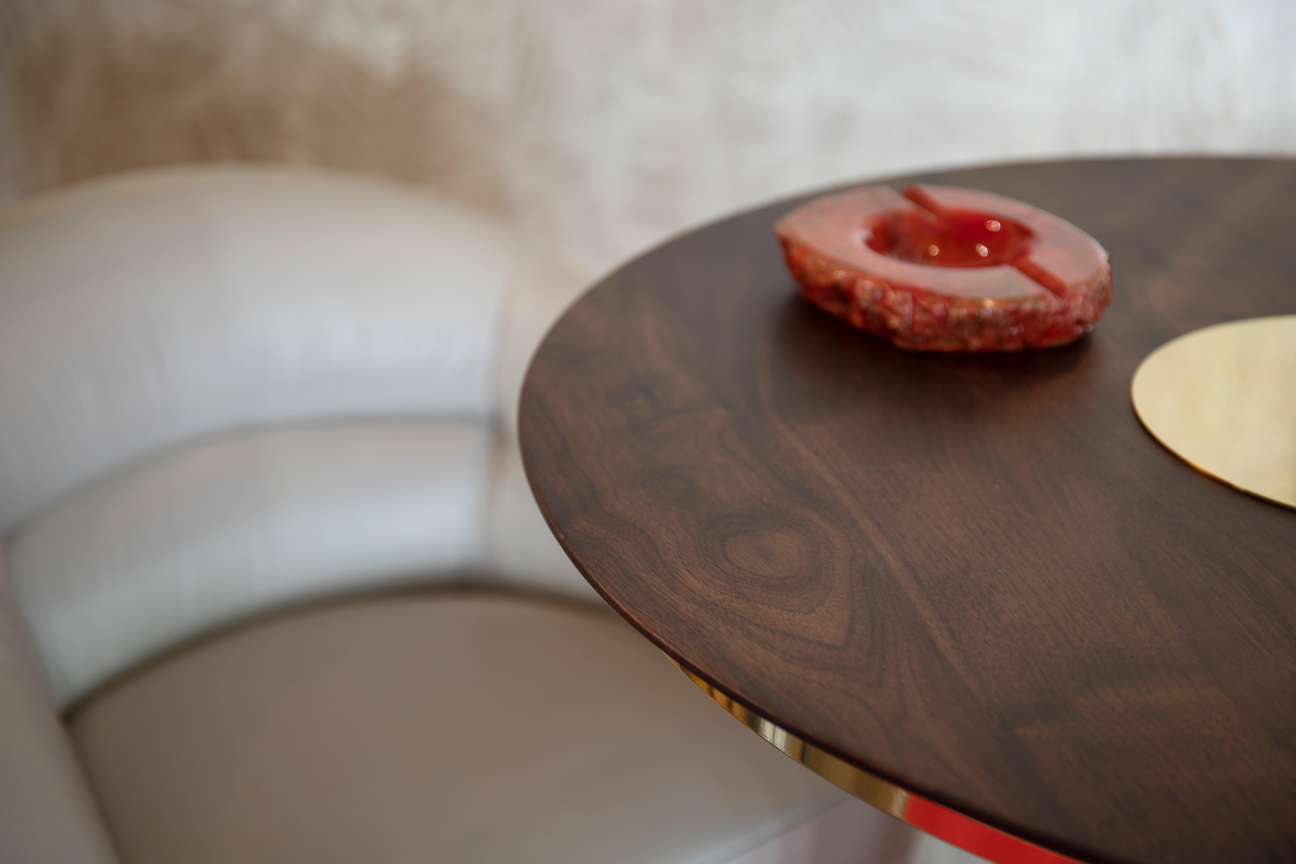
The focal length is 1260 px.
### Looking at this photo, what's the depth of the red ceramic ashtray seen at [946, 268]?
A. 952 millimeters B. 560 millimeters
B

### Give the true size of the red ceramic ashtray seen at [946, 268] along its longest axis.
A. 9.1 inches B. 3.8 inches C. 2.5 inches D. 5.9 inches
D

